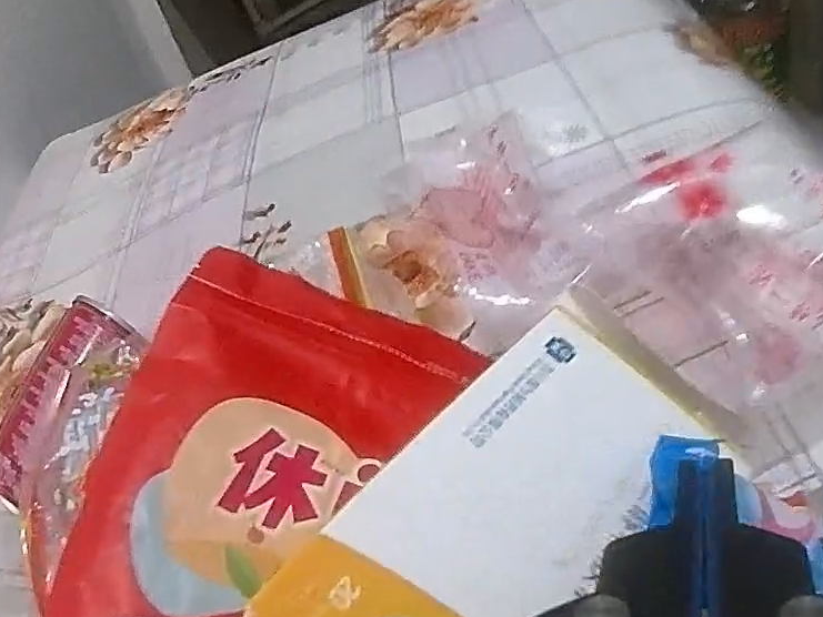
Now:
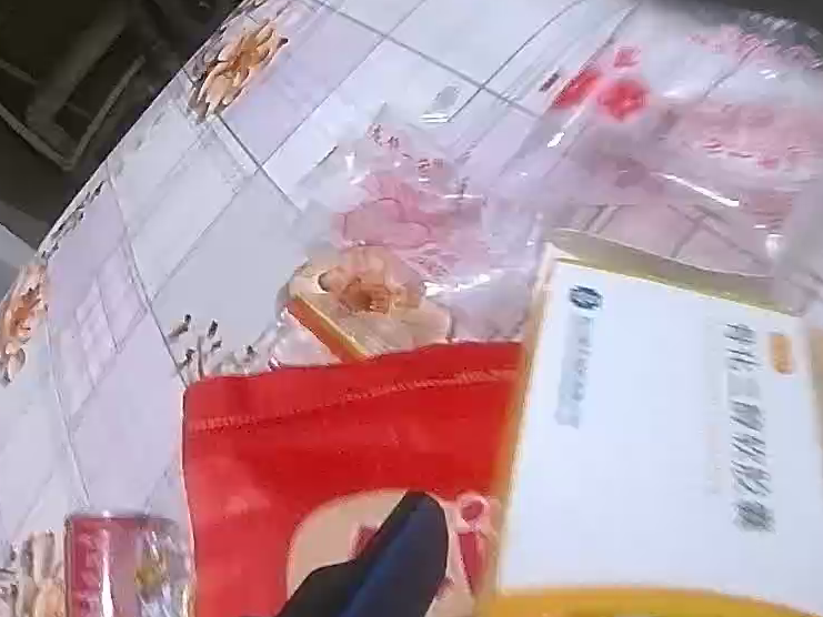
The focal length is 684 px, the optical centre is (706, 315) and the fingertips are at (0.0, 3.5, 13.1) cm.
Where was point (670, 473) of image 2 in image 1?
[532, 532]
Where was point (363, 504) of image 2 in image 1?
[284, 414]
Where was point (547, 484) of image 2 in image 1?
[420, 477]
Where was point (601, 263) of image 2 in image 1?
[597, 331]
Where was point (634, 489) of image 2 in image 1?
[491, 527]
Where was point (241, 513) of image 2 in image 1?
[187, 363]
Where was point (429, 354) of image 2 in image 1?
[416, 332]
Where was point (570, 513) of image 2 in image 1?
[422, 512]
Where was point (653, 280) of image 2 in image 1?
[634, 368]
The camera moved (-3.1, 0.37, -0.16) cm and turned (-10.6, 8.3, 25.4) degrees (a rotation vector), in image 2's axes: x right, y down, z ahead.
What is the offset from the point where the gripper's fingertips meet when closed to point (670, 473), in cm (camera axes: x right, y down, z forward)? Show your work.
In image 1: (532, 532)
Lens distortion: small
Without the rotation = (532, 532) rotated by (10.6, -8.3, -25.4) degrees = (520, 482)
Shift in x = 520 - 670 = -150 px
Pixels from centre = 520 - 706 = -186 px
Depth = (focal length × move right - pixels from centre × move ahead) / shift = (684 × (-3.1) - (-186) × (-0.16)) / (-150) = (-2120.4 - 29.76) / (-150) = -2150.16 / (-150) = 14.3 cm
Right of the camera = (x - centre x) × depth / focal length = (670 - 706) × 14.3 / 684 = -0.8 cm
Down from the camera = (y - centre y) × depth / focal length = (473 - 315) × 14.3 / 684 = 3.3 cm
Offset = (right, down, depth) - fingertips = (-0.8, 3.3, 14.3) - (0.0, 3.5, 13.1) = (-0.8, -0.2, 1.2) cm
Would closing now pinch that exact spot? maybe
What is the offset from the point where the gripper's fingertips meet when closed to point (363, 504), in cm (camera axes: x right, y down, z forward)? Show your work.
In image 1: (284, 414)
Lens distortion: too large to triangulate
Depth ≈ 13.6 cm
Right of the camera ≈ -7.7 cm
Down from the camera ≈ 4.3 cm
Offset = (right, down, depth) - fingertips = (-7.7, 4.3, 13.6) - (0.0, 3.5, 13.1) = (-7.7, 0.8, 0.5) cm
Would closing now pinch that exact spot? no
